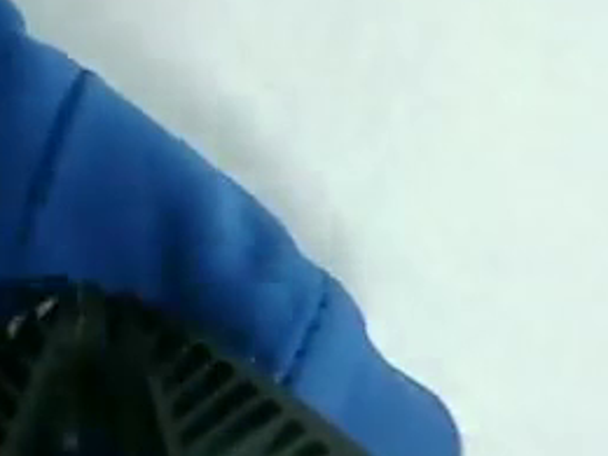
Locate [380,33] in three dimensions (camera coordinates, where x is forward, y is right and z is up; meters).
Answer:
(0.151, 0.011, 0.028)

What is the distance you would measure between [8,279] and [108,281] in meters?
0.013

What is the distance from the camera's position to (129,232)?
0.131 metres

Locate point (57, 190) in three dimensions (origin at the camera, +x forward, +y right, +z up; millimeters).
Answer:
(128, -30, 5)

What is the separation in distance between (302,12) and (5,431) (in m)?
0.073

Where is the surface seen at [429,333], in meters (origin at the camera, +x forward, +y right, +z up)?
(0.161, 0.018, -0.015)

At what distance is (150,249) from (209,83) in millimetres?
27

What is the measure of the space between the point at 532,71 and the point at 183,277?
0.207ft

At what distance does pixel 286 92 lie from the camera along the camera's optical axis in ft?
0.486

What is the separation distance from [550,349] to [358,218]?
38 millimetres

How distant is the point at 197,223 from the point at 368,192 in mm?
33

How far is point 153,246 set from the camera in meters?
0.132

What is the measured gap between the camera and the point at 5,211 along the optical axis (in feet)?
0.417

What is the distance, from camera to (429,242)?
159 millimetres

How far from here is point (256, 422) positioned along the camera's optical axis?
106 millimetres

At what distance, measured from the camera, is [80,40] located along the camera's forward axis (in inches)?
5.42

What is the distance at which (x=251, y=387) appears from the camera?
110 mm

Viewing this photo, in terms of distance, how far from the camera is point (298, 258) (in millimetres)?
140
